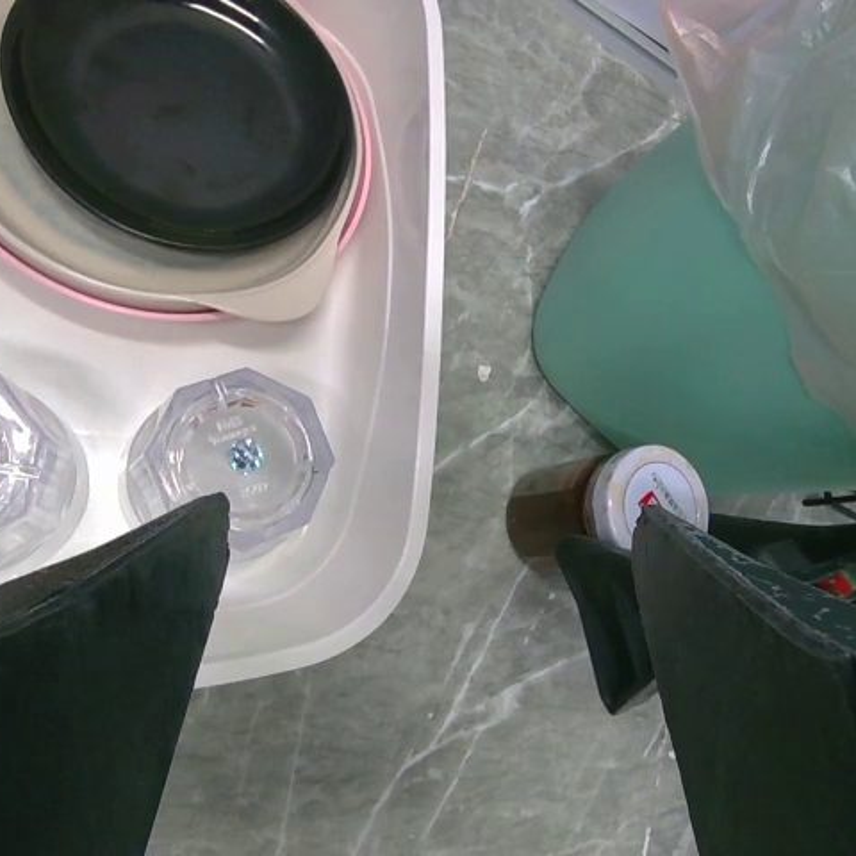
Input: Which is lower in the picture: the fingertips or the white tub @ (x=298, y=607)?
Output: The white tub @ (x=298, y=607) is lower in the picture.
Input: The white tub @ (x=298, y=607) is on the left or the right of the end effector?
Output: Compared with the jaws, the white tub @ (x=298, y=607) is off to the left.
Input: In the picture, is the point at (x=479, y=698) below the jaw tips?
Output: Yes.
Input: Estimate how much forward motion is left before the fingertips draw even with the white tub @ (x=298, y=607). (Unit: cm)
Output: In the gripper's forward direction, the gap from the tips to the white tub @ (x=298, y=607) measures 5.2 centimeters.
